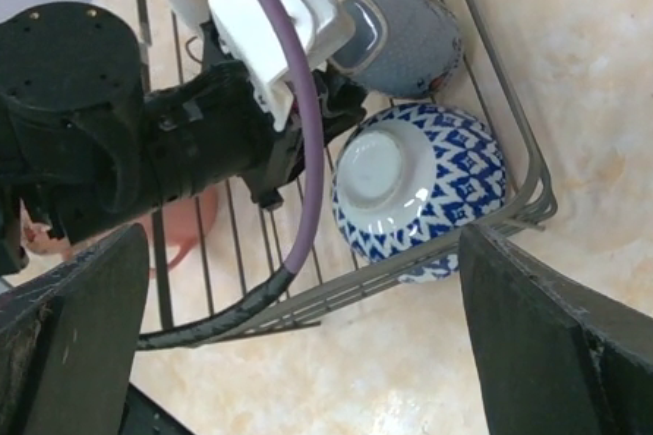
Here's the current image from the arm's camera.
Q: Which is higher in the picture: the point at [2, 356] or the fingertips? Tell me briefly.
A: In the picture, the fingertips appear higher than the point at [2, 356].
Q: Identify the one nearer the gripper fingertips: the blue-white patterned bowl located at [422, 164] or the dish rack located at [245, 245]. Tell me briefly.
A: Looks like the blue-white patterned bowl.
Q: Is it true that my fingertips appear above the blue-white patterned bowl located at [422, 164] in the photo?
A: No.
